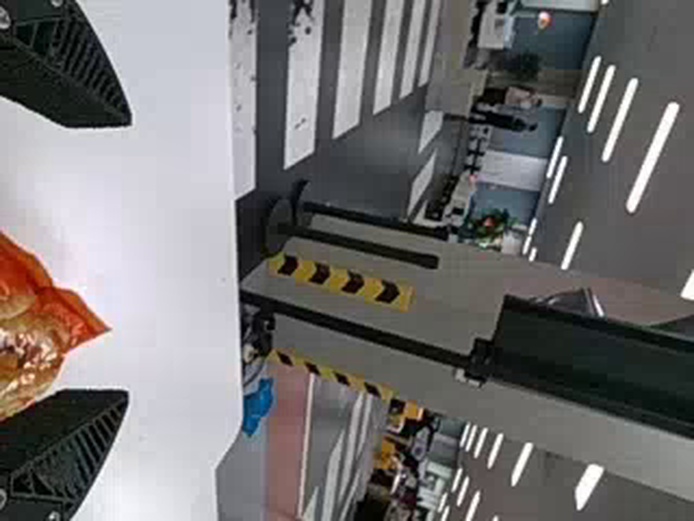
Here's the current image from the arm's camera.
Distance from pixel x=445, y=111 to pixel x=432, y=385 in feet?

15.0 feet

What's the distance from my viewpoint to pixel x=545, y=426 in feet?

8.1 feet

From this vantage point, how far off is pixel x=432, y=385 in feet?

8.5 feet

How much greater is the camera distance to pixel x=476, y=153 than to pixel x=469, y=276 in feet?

38.3 feet

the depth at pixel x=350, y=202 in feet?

13.1 feet

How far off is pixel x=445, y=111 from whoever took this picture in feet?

20.6 feet

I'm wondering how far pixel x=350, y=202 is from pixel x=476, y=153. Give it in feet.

37.3 feet

